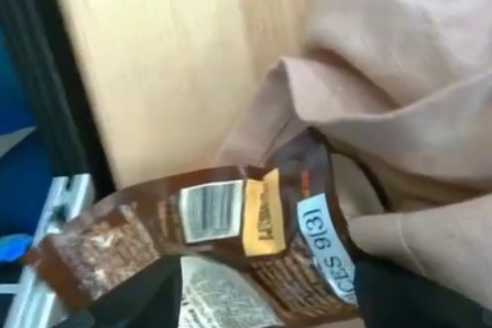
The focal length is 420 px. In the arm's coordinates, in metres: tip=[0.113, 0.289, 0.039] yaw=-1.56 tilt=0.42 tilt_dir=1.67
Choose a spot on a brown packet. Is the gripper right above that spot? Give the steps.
Brown packet: at (212, 258)
Spot straight below the gripper: (301, 239)
Error right in the image ≈ -0.031 m
Error up in the image ≈ -0.014 m
Image right, in the arm's axes = (cos(yaw), sin(yaw)) = (cos(-1.56), sin(-1.56)) = (0.011, -1.000)
Image up, in the arm's axes = (-sin(yaw), cos(yaw)) = (1.000, 0.011)
Move = error right * image right + error up * image up = -0.031 * (0.011, -1.000) + (-0.014) * (1.000, 0.011) = (-0.014, 0.031) m
Target = tip + move = (0.113, 0.289) + (-0.014, 0.031) = (0.099, 0.320) m
Length of the move = sqrt((-0.014)^2 + 0.031^2) = 0.034 m
Lined up (within 0.02 m)? 0.034 >= 0.02, so no
